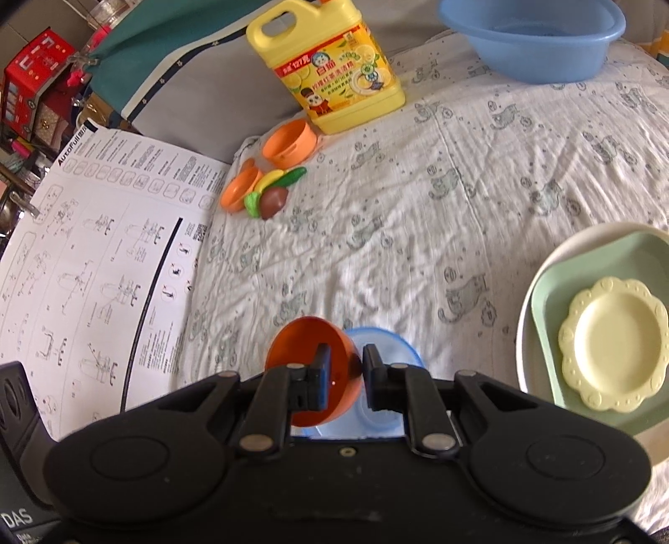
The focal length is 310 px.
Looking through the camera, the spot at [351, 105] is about 16.0 in away.
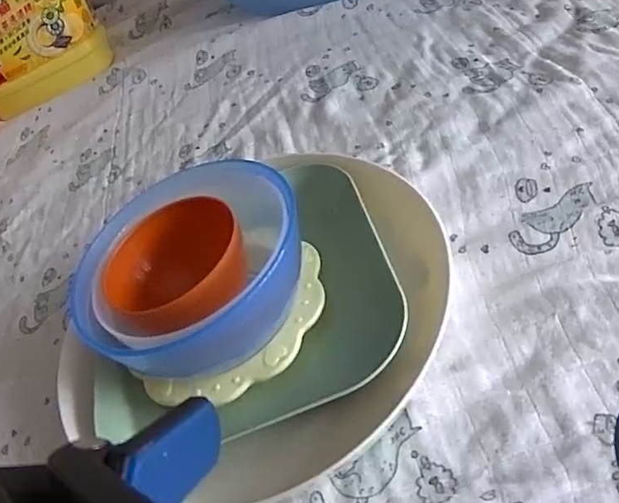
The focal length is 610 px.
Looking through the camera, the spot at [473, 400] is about 8.3 in away.
